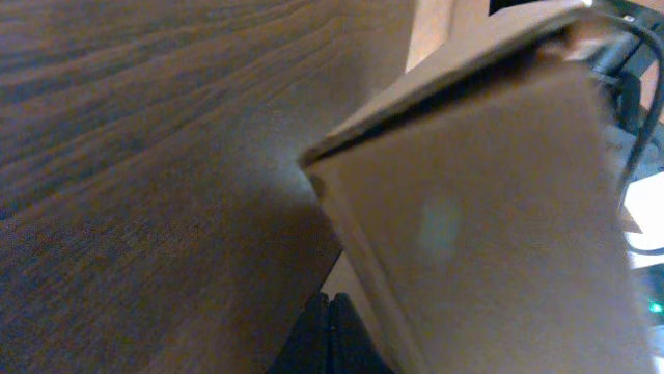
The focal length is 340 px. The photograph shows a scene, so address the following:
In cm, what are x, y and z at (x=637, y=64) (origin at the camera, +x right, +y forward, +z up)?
(26.0, 28.5, 10.5)

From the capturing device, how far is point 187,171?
78mm

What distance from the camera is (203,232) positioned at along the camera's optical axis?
8.8cm

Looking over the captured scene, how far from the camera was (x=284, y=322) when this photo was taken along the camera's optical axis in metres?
0.154

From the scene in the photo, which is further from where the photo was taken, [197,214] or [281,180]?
[281,180]

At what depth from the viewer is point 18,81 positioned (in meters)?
0.045

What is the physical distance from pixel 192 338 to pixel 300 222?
65 mm

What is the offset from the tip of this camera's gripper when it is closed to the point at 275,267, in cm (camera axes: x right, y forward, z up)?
(-2.2, 3.8, 0.2)

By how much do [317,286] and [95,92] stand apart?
0.157m

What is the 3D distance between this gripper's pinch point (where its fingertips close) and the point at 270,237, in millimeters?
39

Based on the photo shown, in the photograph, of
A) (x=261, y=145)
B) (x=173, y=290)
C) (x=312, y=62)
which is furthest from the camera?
(x=312, y=62)

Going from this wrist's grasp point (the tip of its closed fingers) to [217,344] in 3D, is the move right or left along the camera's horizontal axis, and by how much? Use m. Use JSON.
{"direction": "left", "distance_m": 0.035}

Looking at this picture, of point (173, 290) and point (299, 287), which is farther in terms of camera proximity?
point (299, 287)

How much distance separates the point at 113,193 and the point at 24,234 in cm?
1.4

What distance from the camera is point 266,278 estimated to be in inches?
5.01

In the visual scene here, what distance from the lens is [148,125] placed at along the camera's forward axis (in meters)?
0.065

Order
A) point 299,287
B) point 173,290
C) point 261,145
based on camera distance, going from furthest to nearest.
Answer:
point 299,287, point 261,145, point 173,290

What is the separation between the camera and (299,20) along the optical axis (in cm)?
11.0

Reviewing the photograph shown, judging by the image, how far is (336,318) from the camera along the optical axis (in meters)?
0.075

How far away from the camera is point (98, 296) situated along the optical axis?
0.063m

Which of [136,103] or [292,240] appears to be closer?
[136,103]

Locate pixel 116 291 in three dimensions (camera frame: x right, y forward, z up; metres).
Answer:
(-0.043, 0.066, -0.020)

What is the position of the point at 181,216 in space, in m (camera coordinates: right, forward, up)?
(-0.036, 0.079, -0.007)

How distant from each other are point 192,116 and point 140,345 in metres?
0.053

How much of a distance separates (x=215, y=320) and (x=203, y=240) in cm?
2.9

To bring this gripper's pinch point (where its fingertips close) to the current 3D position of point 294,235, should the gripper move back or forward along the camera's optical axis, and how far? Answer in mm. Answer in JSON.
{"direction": "forward", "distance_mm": 48}
